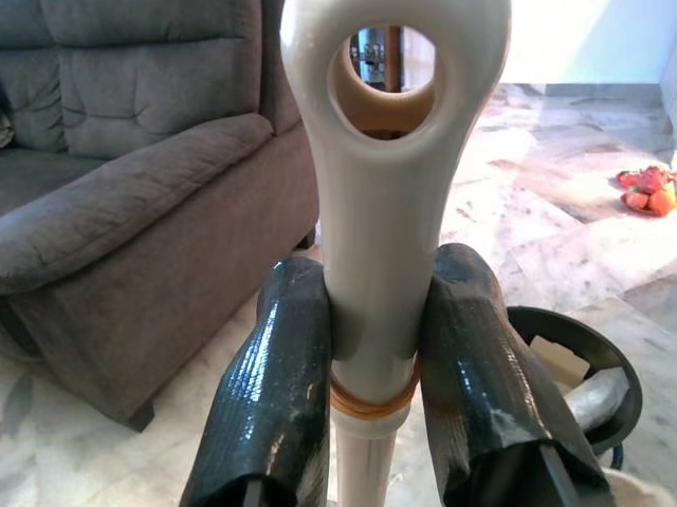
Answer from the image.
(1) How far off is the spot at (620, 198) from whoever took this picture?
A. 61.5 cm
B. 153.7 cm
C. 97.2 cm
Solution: B. 153.7 cm
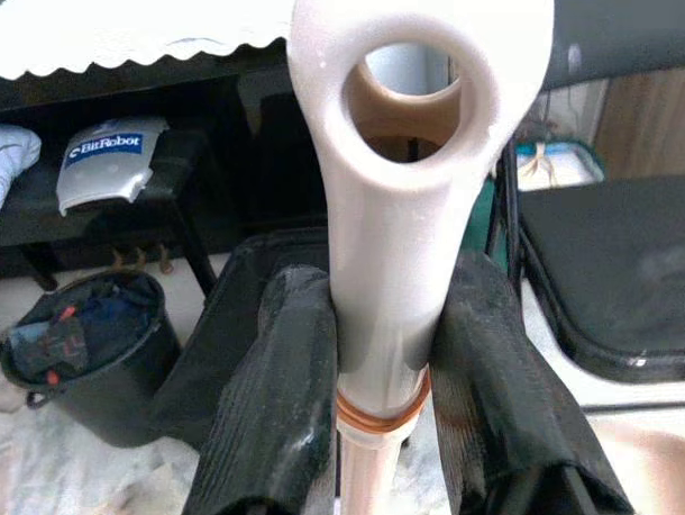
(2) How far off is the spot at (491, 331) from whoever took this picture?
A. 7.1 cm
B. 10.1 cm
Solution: A. 7.1 cm
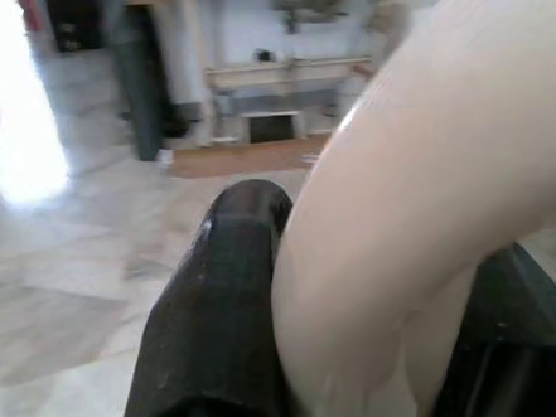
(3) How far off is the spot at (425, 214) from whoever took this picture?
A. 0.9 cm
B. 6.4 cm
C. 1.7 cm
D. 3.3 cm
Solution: B. 6.4 cm
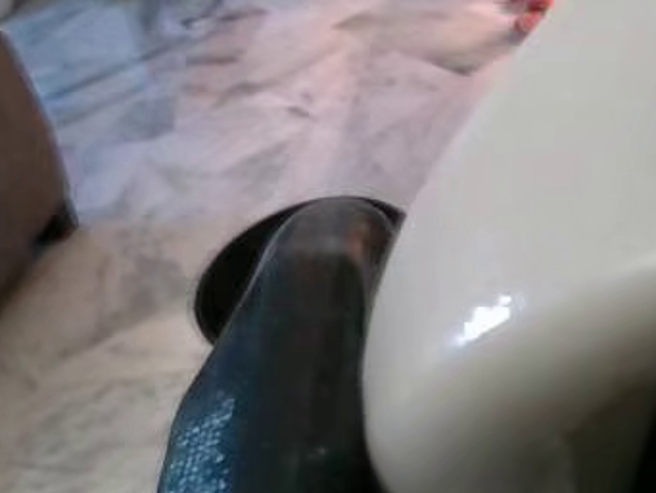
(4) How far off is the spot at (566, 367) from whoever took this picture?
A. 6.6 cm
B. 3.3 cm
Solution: A. 6.6 cm
